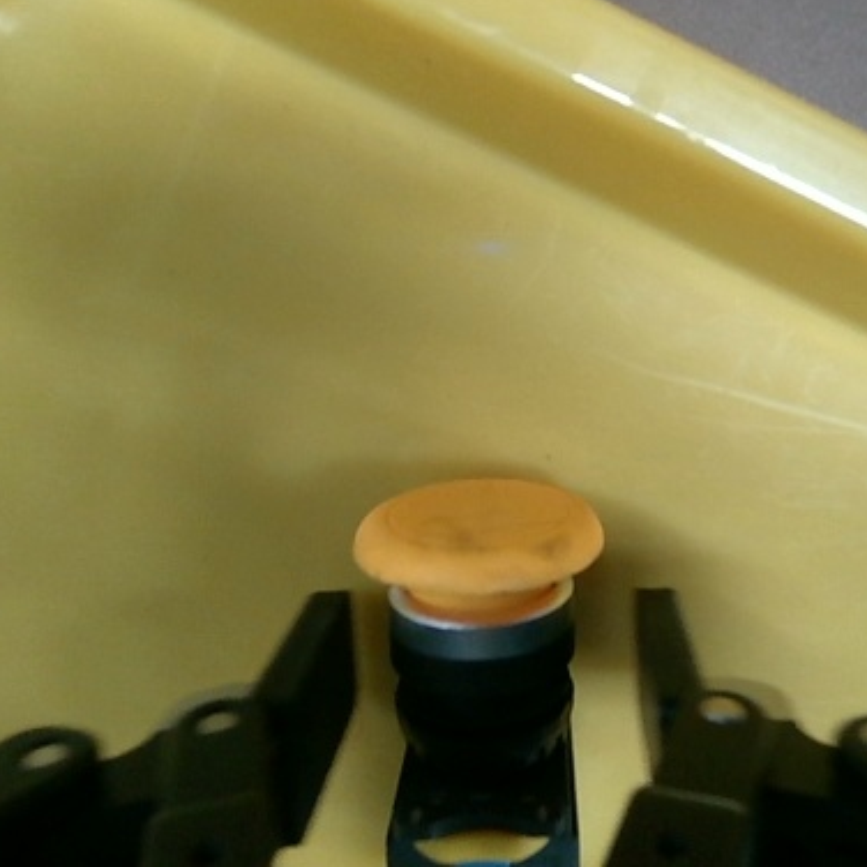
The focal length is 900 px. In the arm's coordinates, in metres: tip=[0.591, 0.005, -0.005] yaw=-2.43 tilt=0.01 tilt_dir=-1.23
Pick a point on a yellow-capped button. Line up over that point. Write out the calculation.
Yellow-capped button: pixel (480, 568)
Spot straight below the gripper: (492, 642)
Offset right in the picture ~ 0.000 m
Offset up in the picture ~ 0.028 m
Picture right, in the arm's axes = (cos(yaw), sin(yaw)) = (cos(-2.43), sin(-2.43)) = (-0.757, -0.653)
Picture up, in the arm's axes = (-sin(yaw), cos(yaw)) = (0.653, -0.757)
Move = offset right * picture right + offset up * picture up = 0.000 * (-0.757, -0.653) + 0.028 * (0.653, -0.757) = (0.018, -0.021) m
Goal = tip + move = (0.591, 0.005) + (0.018, -0.021) = (0.609, -0.016) m
Length of the move = sqrt(0.018**2 + (-0.021)**2) = 0.028 m
Lined up already (within 0.02 m)? 0.028 >= 0.02, so no
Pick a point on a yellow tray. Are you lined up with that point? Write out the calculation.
Yellow tray: pixel (570, 291)
Spot straight below the gripper: (492, 642)
Offset right in the picture ~ 0.014 m
Offset up in the picture ~ 0.064 m
Picture right, in the arm's axes = (cos(yaw), sin(yaw)) = (cos(-2.43), sin(-2.43)) = (-0.757, -0.653)
Picture up, in the arm's axes = (-sin(yaw), cos(yaw)) = (0.653, -0.757)
Move = offset right * picture right + offset up * picture up = 0.014 * (-0.757, -0.653) + 0.064 * (0.653, -0.757) = (0.031, -0.058) m
Goal = tip + move = (0.591, 0.005) + (0.031, -0.058) = (0.622, -0.053) m
Length of the move = sqrt(0.031**2 + (-0.058)**2) = 0.066 m
Lined up (within 0.02 m)? 0.066 >= 0.02, so no
